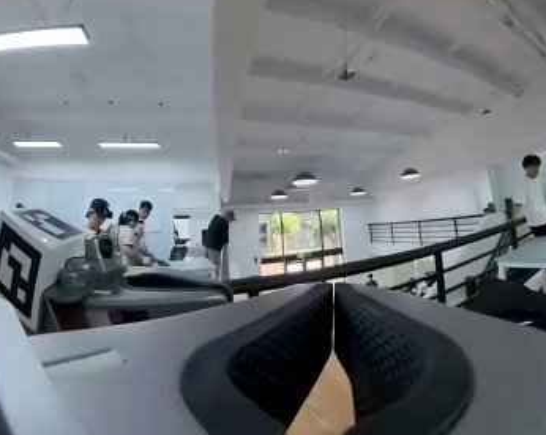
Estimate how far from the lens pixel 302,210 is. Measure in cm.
799.6 centimetres.
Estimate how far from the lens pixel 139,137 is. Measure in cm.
568.4 centimetres.
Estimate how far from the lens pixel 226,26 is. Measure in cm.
87.1 centimetres.
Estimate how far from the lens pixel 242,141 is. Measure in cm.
604.4 centimetres.
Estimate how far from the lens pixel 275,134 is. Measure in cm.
580.9 centimetres.
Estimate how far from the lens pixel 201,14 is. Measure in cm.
227.7 centimetres.
